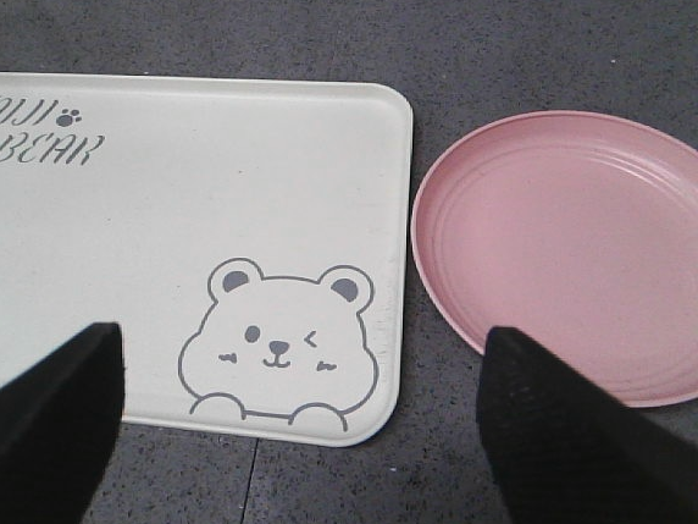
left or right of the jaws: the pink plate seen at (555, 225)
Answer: Right.
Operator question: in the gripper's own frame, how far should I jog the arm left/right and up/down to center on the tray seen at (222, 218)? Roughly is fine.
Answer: Left 54mm / down 77mm.
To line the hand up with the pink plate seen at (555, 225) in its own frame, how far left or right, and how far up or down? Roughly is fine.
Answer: Right 162mm / down 71mm.
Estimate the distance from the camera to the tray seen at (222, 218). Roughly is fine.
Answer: About 415mm.
